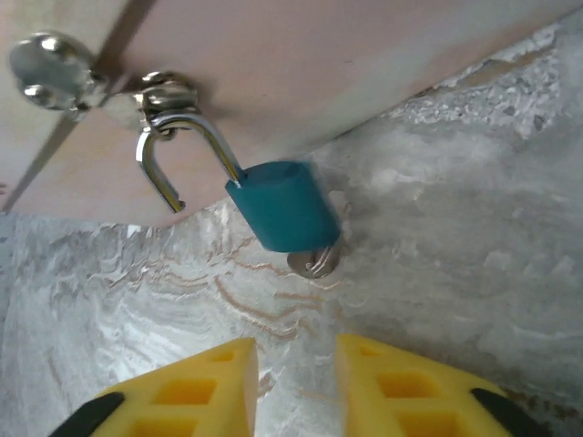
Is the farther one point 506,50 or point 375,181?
point 375,181

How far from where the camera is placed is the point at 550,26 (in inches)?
3.01

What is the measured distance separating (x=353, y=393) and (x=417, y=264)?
0.126 ft

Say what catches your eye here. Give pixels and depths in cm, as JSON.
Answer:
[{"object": "counter", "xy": [437, 254], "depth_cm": 8.8}, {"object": "padlock", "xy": [281, 208], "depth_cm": 8.8}]

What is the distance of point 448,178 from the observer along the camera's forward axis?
3.47 inches

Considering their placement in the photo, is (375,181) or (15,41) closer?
(15,41)

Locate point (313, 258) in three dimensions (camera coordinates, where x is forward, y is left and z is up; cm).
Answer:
(10.8, -0.6, -1.2)

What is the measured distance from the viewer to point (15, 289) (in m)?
0.54

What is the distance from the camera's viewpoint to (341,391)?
0.280ft

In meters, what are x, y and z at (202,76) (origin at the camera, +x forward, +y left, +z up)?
(0.079, 0.020, 0.032)

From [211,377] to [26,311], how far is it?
0.51 m

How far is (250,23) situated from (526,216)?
69 millimetres

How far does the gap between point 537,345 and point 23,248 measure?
66.2cm

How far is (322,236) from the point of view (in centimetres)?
9.1

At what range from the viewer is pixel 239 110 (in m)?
0.09

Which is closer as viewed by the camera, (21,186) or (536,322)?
(536,322)

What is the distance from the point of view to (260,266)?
0.14 meters

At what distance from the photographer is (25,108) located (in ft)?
0.26
